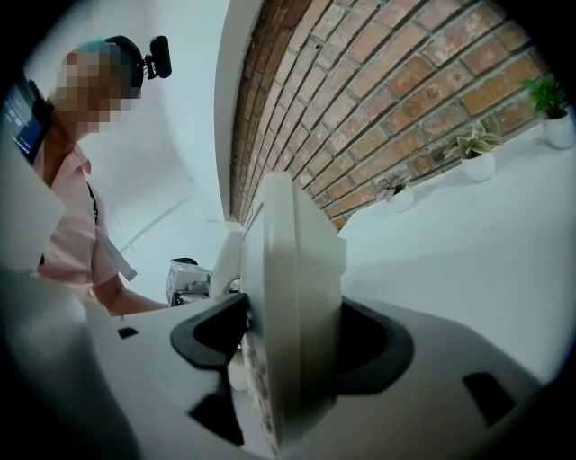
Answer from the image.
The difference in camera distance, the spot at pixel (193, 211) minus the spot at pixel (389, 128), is 1.627 metres.
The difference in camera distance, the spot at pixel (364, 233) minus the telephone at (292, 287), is 0.235 metres.
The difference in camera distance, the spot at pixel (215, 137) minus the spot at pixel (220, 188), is -0.486 metres.
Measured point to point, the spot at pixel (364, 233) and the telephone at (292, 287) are 0.297 metres apart.
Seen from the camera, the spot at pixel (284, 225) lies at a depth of 0.066 metres.
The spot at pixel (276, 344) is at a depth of 0.051 metres.
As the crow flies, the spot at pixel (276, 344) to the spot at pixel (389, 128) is 0.414 metres.
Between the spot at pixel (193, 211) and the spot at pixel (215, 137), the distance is 1.702 metres.
